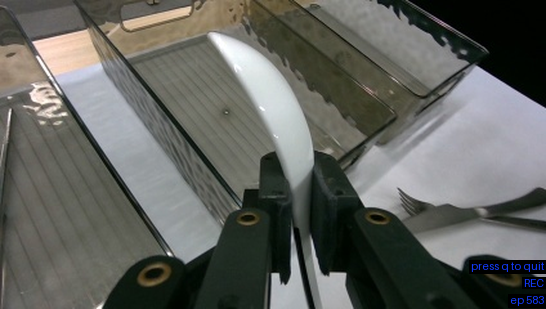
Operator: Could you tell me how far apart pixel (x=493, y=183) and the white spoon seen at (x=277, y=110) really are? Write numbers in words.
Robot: thirteen inches
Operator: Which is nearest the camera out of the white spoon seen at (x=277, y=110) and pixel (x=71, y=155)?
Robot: the white spoon seen at (x=277, y=110)
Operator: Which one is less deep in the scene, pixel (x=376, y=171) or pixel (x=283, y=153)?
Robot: pixel (x=283, y=153)
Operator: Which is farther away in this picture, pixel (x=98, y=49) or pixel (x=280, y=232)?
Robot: pixel (x=98, y=49)
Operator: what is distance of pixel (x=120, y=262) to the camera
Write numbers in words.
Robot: eight inches
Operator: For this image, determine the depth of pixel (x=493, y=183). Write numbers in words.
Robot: twelve inches
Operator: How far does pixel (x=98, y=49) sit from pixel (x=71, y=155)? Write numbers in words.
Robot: four inches
